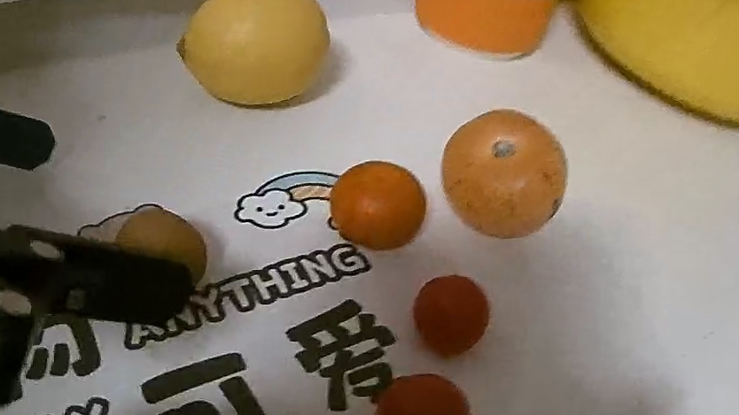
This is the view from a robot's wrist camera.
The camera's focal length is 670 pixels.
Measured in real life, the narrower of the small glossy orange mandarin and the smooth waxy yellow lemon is the small glossy orange mandarin.
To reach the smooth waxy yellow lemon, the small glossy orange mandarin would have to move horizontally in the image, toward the left.
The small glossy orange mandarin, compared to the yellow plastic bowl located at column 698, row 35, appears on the left side in the image.
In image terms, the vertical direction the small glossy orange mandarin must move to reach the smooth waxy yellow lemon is up.
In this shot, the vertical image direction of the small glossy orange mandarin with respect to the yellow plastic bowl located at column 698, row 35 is down.
